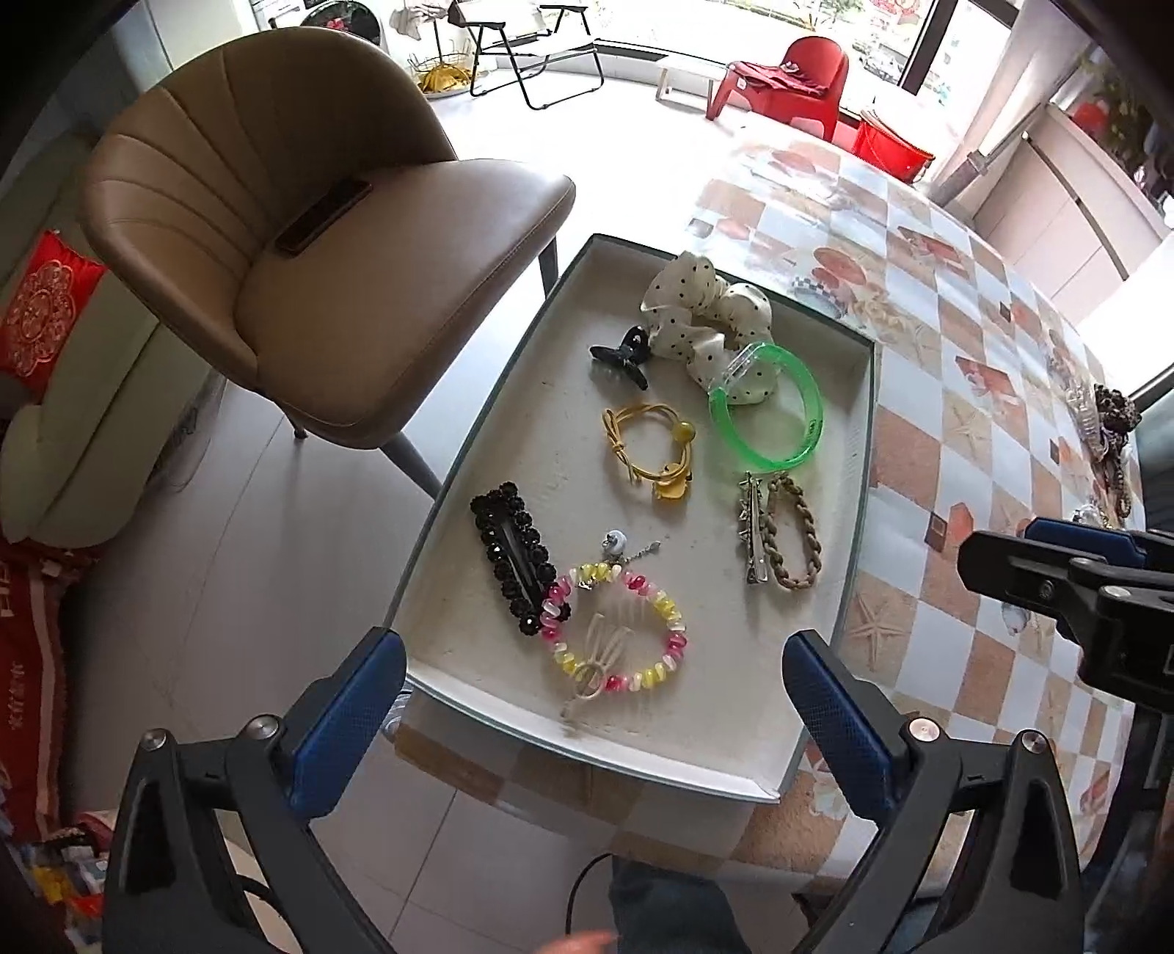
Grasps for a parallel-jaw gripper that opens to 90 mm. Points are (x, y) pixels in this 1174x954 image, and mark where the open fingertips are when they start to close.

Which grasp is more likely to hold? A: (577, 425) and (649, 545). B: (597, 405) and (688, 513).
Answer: B

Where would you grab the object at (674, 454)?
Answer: [[607, 402], [685, 513]]

